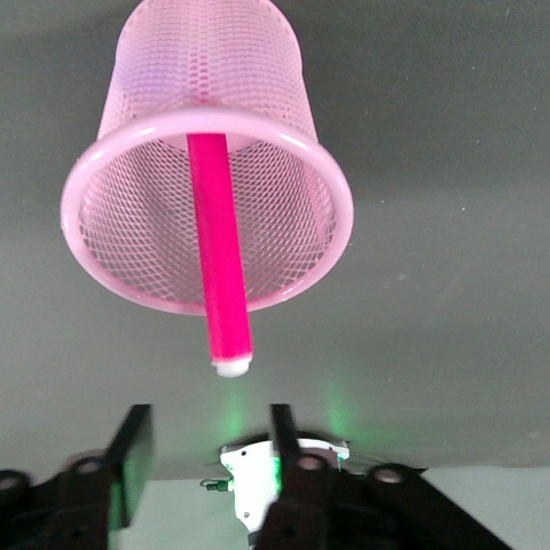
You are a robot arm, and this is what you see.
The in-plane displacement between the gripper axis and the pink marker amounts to 0.3 cm to the right and 6.8 cm up.
